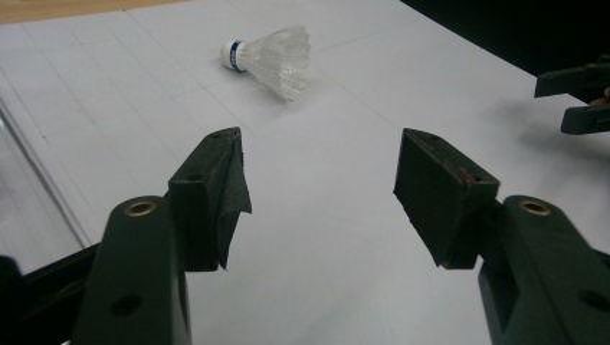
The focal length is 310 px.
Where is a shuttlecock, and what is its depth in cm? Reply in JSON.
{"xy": [272, 56], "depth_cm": 25.2}
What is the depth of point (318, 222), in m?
0.209
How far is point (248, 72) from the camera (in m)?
0.302
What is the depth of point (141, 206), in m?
0.076
